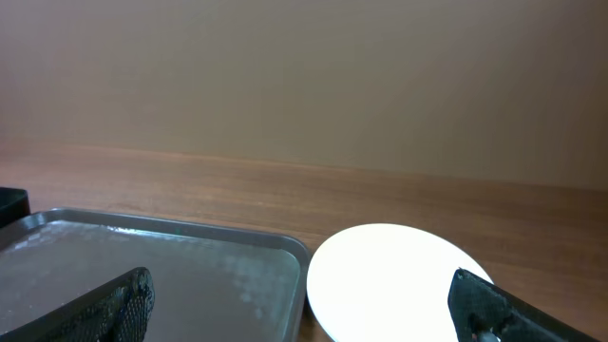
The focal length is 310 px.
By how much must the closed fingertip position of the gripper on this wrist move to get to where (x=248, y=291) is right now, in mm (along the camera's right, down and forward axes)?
(-56, 95, 234)

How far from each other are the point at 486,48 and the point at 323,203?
0.361 metres

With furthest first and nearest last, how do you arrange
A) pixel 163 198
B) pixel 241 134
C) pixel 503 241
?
pixel 241 134 → pixel 163 198 → pixel 503 241

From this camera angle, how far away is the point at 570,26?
0.455 metres

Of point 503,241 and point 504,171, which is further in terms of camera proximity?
point 504,171

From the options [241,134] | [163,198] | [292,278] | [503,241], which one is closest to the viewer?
[292,278]

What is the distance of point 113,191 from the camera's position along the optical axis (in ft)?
1.728

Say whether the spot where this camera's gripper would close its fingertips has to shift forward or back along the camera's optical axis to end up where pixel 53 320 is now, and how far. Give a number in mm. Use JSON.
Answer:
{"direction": "back", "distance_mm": 34}

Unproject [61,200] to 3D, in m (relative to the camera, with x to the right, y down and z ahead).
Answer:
(-0.389, 0.050, 0.494)

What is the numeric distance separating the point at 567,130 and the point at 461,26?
0.259 metres

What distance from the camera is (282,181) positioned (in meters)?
0.570

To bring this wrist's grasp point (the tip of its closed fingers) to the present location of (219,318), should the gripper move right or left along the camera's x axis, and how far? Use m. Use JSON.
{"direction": "left", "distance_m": 0.079}

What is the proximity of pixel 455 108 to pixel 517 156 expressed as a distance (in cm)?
14.7

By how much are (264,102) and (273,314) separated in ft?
1.336

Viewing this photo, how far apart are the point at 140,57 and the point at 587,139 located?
828mm

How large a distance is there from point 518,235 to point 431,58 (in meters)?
0.302

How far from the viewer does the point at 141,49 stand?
0.601 meters

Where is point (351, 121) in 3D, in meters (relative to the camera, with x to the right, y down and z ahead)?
(0.096, -0.092, 0.583)

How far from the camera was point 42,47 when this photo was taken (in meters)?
0.640

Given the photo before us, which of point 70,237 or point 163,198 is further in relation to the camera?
point 163,198

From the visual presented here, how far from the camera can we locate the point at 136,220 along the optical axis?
1.400 ft

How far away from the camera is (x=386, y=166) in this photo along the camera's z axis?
24.00 inches

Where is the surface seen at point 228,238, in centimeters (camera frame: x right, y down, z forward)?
(-9.6, 9.1, 40.5)

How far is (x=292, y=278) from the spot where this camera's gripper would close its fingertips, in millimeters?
268

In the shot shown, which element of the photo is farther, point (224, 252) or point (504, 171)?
point (504, 171)

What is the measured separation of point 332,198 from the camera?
1.700 ft

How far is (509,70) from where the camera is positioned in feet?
1.628
